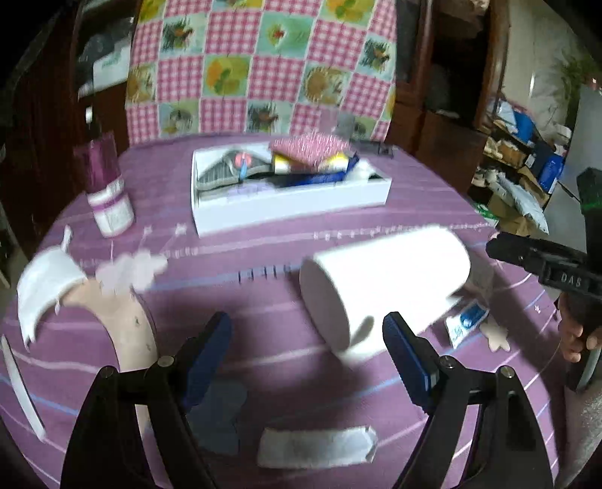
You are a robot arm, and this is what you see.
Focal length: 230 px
In camera coordinates, the spot at (376, 73) has a depth of 44.5 centimeters.
Comparing the spot at (164, 270) with the spot at (380, 176), the object at greater depth is the spot at (380, 176).
Seen from the camera, the spot at (197, 383) lies at a depth of 6.6 centimeters.
From the camera's viewpoint, the closer of the spot at (207, 198) and the spot at (378, 372) is the spot at (378, 372).
In this image, the depth of the spot at (437, 89) is roughly 50.6 centimeters.
